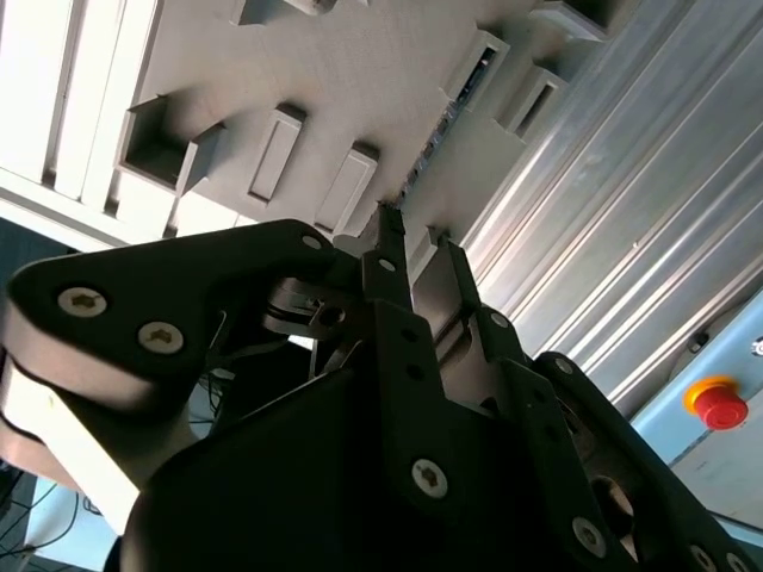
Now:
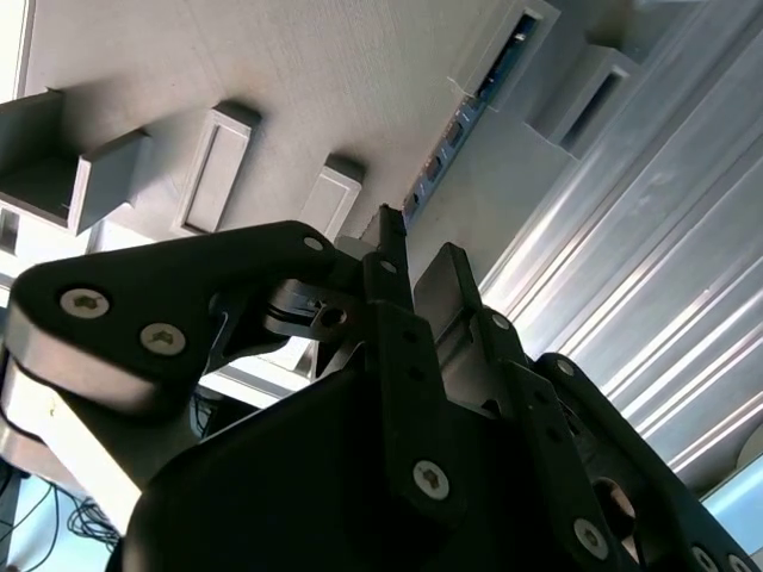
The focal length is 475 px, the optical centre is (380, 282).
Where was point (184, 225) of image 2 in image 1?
[249, 193]
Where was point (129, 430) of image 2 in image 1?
on the gripper
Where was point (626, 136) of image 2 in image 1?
[566, 128]
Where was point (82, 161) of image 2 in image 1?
[192, 144]
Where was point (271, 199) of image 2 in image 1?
[311, 174]
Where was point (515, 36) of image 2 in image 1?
[481, 61]
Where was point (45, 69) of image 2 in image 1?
[156, 82]
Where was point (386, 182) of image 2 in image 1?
[395, 161]
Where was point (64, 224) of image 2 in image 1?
[174, 188]
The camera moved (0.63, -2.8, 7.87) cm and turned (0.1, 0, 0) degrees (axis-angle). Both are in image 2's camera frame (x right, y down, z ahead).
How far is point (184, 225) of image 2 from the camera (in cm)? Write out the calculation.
In image 1: (249, 193)
Lens distortion: small
Without the rotation = (249, 193) rotated by (-0.1, 0, 0) degrees = (249, 194)
Disparity in x = 249 - 184 = 65 px
Pixels from centre = 249 - 380 = -131 px
Depth = (focal length * move right - pixels from centre * move ahead) / disparity = (475 * 0.63 - (-131) * 7.87) / 65 = (299.25 - (-1030.97)) / 65 = 1330.22 / 65 = 20.5 cm
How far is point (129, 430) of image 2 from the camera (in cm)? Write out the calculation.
In image 1: it moves with the camera, so can't triangulate
Depth ~ 6.9 cm
